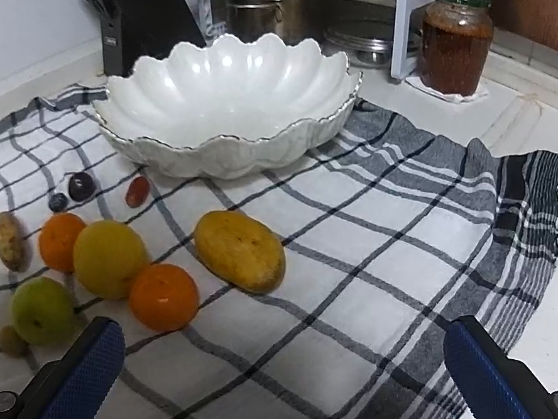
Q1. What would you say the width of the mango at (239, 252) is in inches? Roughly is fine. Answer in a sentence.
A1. The mango at (239, 252) is roughly 2 inches across.

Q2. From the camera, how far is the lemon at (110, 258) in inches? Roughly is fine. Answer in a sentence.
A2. The camera sees the lemon at (110, 258) at a depth of 10 inches.

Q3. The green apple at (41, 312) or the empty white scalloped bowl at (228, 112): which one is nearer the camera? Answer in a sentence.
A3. The nearer to the camera, of the green apple at (41, 312) and the empty white scalloped bowl at (228, 112), is the green apple.

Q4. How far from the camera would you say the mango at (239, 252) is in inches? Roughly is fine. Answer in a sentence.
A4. The camera sees the mango at (239, 252) at a depth of 10 inches.

